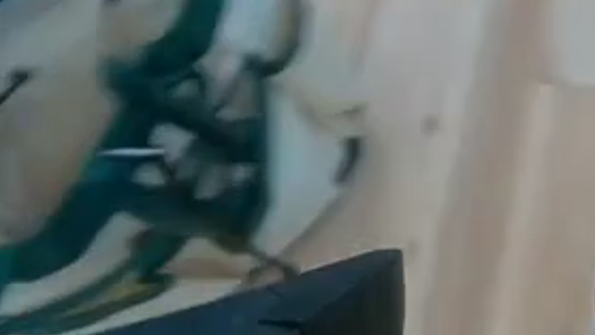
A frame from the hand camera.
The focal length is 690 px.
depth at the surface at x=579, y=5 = 37.7 cm
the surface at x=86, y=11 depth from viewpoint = 32.9 cm
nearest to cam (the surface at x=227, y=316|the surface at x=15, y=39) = The surface at x=227, y=316
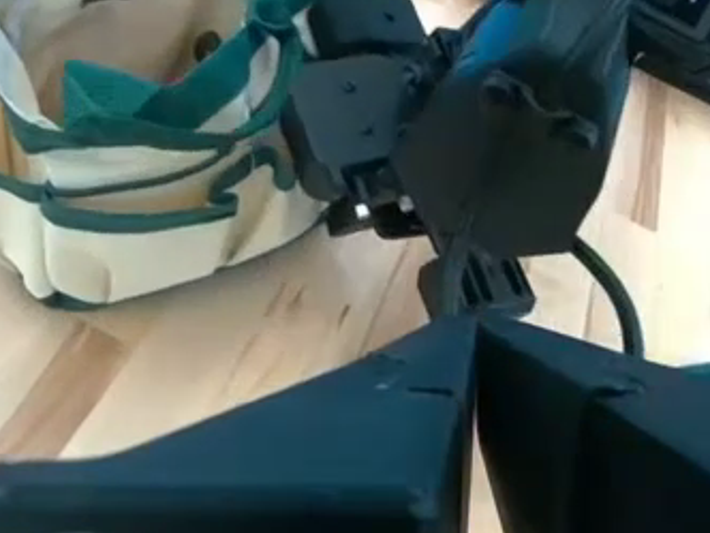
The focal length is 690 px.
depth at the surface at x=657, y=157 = 55.1 cm
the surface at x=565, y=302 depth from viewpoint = 43.0 cm
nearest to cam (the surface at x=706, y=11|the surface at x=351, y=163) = The surface at x=706, y=11
